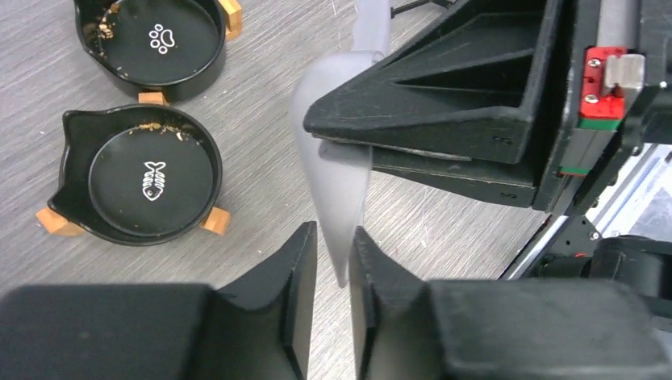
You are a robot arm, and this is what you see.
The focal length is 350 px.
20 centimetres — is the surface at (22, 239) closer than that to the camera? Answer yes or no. No.
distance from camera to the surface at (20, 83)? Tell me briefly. Depth: 33.5 centimetres.
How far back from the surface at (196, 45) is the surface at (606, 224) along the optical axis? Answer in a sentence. The surface at (606, 224) sits 11.6 centimetres further back.
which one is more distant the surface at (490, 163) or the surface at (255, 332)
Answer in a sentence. It's the surface at (490, 163).
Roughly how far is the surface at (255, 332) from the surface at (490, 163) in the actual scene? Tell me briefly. About 9.7 centimetres apart.
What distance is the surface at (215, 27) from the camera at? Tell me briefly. Approximately 36.6 centimetres.
